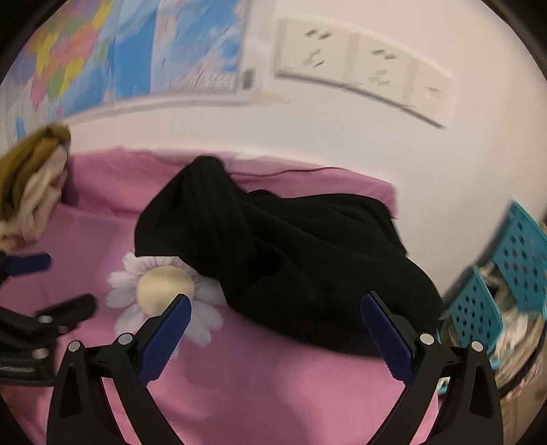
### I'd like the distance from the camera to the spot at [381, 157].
26 cm

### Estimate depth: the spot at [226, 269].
17 cm

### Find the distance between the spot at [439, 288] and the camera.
45 cm

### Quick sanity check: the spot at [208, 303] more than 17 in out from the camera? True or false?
False

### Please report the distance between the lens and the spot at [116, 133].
25 cm

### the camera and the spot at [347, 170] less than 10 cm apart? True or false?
False

